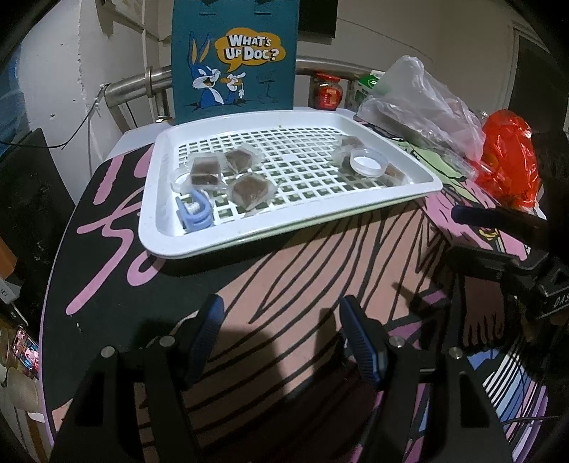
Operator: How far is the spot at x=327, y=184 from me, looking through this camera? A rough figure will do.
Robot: roughly 22 cm
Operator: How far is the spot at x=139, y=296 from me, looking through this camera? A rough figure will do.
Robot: roughly 13 cm
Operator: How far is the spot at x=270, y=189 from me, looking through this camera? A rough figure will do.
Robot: roughly 18 cm
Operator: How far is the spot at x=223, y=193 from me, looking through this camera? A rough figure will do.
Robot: roughly 20 cm
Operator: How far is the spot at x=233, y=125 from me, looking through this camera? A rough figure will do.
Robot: roughly 30 cm
